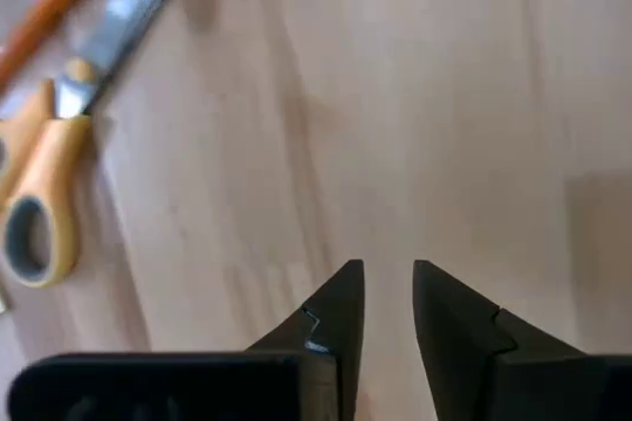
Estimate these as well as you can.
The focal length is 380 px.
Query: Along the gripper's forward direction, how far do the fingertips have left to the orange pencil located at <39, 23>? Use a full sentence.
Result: For the fingertips to be even with the orange pencil located at <39, 23>, the arm must advance 3.2 inches.
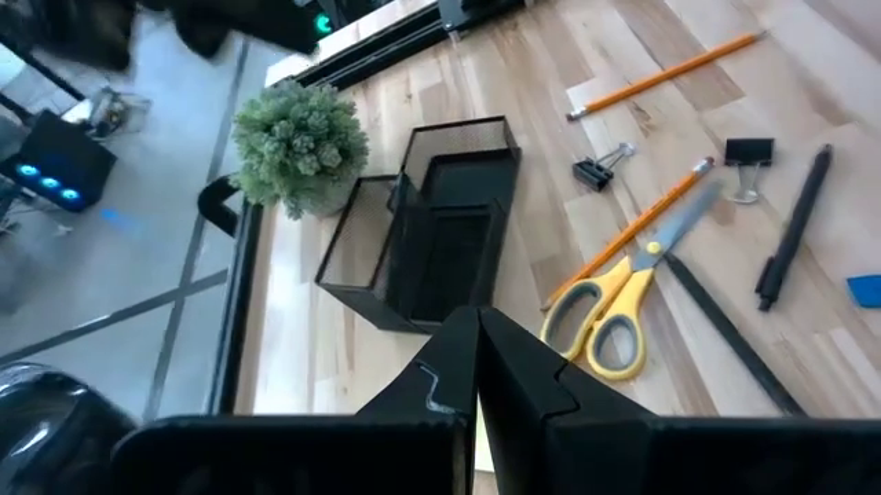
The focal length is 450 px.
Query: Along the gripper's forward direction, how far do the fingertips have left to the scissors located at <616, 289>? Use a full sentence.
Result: For the fingertips to be even with the scissors located at <616, 289>, the arm must advance 8.3 inches.
